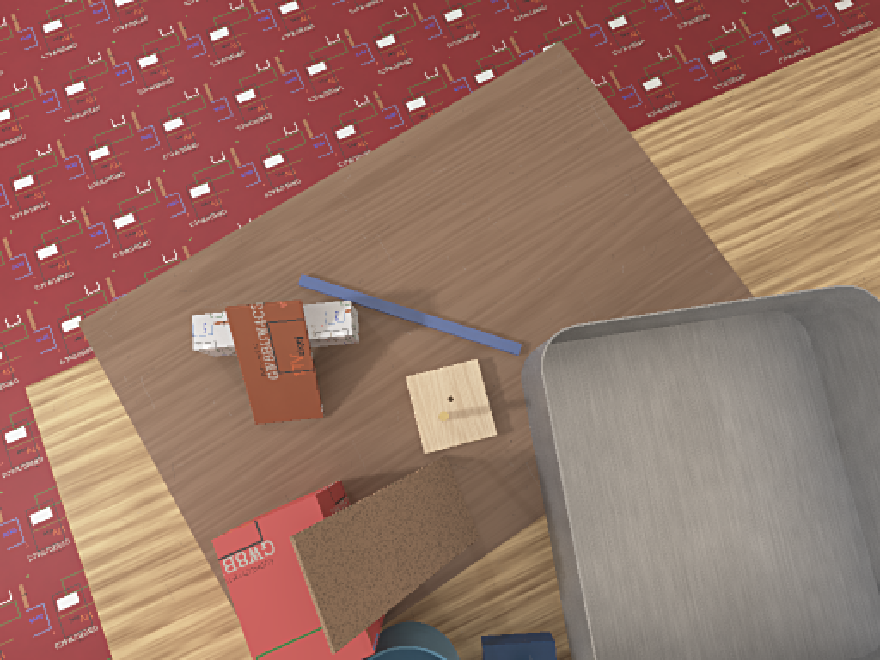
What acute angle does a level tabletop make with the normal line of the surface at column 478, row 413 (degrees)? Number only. 90
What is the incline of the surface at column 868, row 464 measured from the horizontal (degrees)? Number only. 90
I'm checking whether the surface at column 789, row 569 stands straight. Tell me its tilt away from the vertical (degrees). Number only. 90
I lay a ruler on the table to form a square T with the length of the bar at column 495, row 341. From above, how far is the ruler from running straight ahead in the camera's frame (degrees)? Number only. 18
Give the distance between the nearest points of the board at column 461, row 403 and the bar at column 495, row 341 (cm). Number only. 1.6
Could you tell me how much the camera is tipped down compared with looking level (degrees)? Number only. 80
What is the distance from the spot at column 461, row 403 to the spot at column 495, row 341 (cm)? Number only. 6.7
